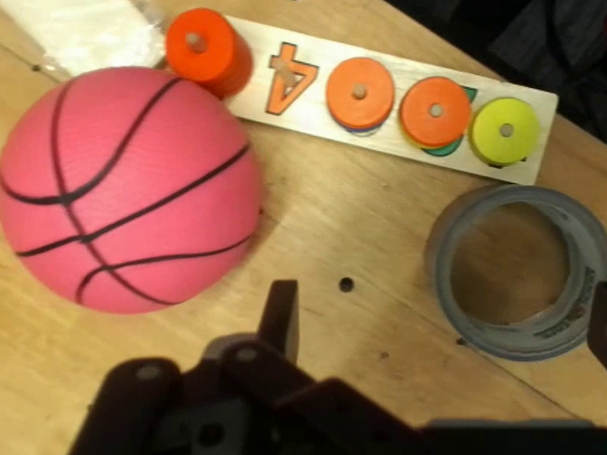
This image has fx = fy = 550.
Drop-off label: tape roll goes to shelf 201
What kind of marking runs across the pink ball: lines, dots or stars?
Lines
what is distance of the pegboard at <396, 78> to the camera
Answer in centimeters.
30.2
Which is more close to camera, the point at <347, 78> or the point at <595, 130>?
point at <347, 78>
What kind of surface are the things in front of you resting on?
They are resting on a light brown wooden surface.
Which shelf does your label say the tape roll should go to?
Shelf 201
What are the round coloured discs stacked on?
A wooden pegboard
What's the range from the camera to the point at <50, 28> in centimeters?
31.0
